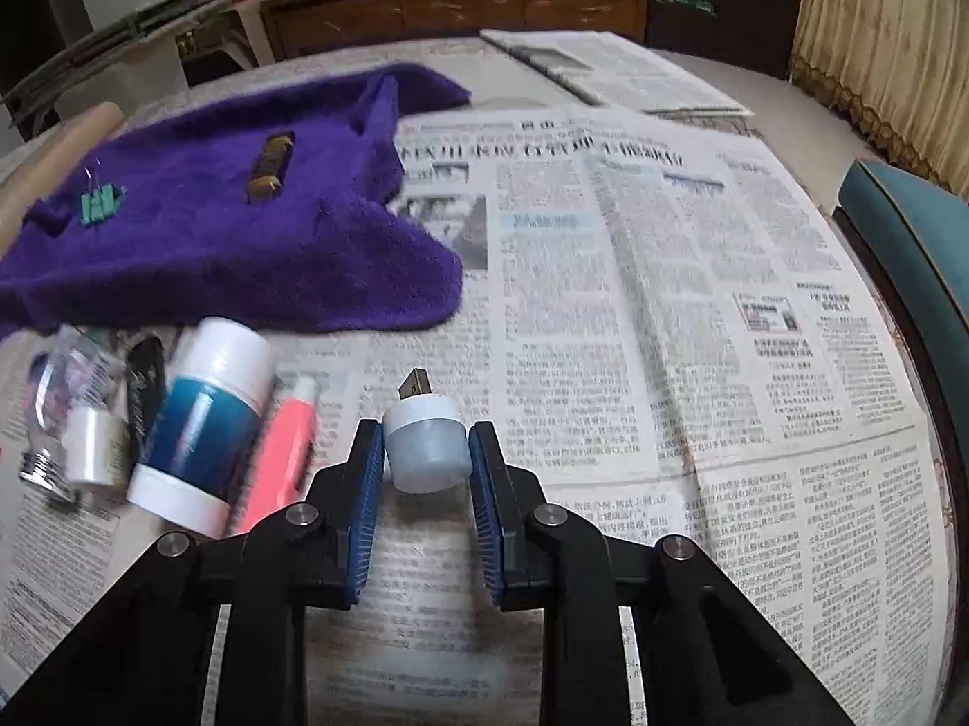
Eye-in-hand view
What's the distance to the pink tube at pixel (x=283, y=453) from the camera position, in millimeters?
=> Approximately 136 millimeters.
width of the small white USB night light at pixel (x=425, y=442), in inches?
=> Approximately 0.9 inches.
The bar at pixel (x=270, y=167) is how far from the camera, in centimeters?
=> Approximately 25.0 centimeters.
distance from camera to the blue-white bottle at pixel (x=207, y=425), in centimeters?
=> Approximately 12.4 centimeters.
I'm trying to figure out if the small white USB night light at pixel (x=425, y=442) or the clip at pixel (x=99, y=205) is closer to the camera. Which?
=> The small white USB night light.
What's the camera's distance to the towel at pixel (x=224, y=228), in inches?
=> Approximately 9.1 inches.
